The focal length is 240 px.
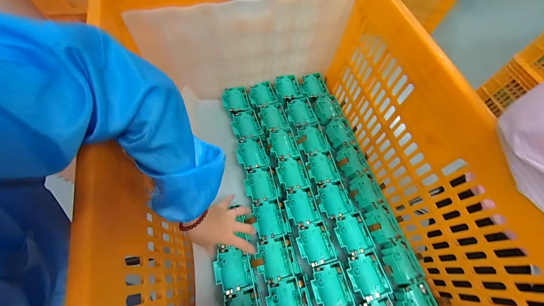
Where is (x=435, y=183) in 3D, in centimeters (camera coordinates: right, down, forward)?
(25.8, 4.9, 38.0)

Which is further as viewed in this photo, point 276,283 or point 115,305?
point 276,283

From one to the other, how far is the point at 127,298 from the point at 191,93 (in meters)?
0.440

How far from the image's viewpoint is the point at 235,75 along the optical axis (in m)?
0.578

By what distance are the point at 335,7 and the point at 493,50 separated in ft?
5.692

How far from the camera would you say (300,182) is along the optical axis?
509 mm

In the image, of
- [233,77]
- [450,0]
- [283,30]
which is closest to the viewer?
[283,30]

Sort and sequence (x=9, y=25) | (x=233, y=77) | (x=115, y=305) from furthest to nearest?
(x=233, y=77) > (x=115, y=305) > (x=9, y=25)

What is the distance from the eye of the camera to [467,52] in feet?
5.031

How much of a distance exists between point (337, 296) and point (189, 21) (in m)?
0.556

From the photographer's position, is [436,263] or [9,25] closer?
[9,25]

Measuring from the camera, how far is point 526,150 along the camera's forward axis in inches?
9.27

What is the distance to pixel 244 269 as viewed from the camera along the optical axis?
0.432 meters

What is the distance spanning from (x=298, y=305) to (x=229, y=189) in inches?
10.26

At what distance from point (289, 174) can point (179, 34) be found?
349 millimetres

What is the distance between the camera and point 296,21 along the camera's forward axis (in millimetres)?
483

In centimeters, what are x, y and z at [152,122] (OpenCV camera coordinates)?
(-13.0, -3.3, 26.3)

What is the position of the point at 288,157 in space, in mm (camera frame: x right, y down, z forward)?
(37, 10, 529)

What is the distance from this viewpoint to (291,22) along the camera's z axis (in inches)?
18.93

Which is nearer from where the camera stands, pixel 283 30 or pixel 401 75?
pixel 401 75

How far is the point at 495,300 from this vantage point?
326 mm

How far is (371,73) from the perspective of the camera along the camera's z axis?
0.473m

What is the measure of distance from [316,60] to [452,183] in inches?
15.91
